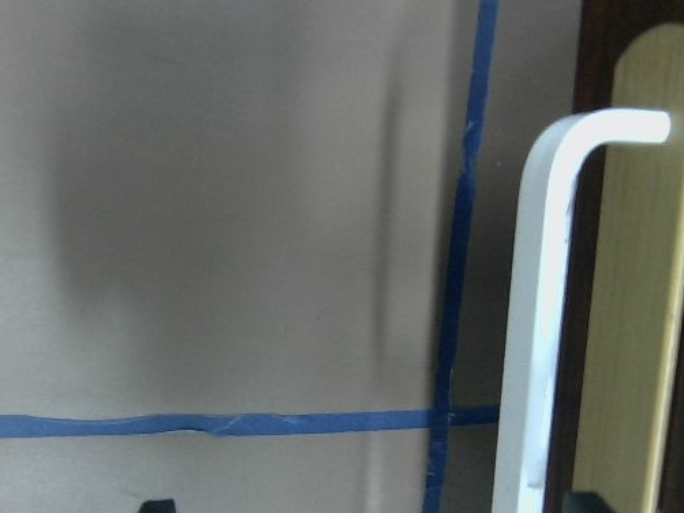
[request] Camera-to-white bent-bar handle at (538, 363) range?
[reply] 6.9 inches
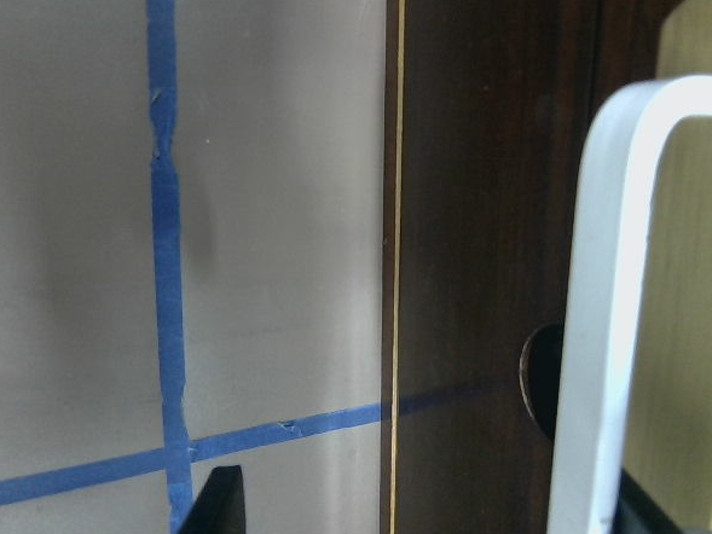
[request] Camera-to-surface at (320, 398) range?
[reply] 10.5 inches
